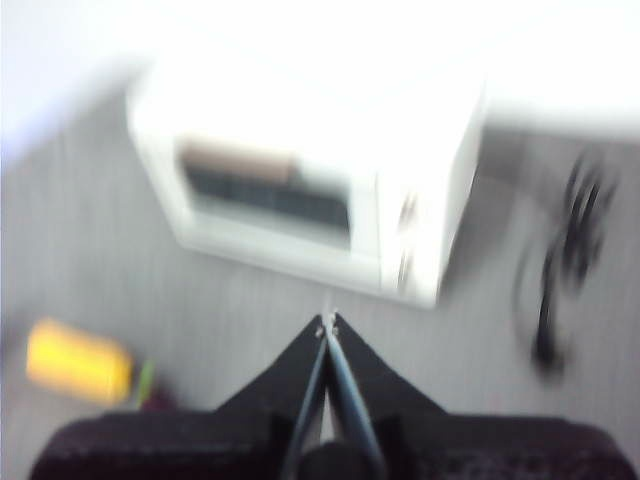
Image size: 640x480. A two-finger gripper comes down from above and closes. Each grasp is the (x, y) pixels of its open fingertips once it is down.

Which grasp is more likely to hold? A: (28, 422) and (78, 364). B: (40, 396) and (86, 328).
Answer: B

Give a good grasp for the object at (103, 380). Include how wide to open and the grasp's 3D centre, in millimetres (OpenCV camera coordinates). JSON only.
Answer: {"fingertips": [[68, 392], [101, 347]], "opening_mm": 56, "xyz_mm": [-269, 146, 503]}

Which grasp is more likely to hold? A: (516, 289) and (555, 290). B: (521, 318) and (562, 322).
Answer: B

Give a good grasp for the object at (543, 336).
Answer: [[524, 325], [562, 326]]

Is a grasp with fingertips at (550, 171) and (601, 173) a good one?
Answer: No

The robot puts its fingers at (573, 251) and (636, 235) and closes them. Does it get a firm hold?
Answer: No

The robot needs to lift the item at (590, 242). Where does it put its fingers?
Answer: [[561, 209], [602, 218]]

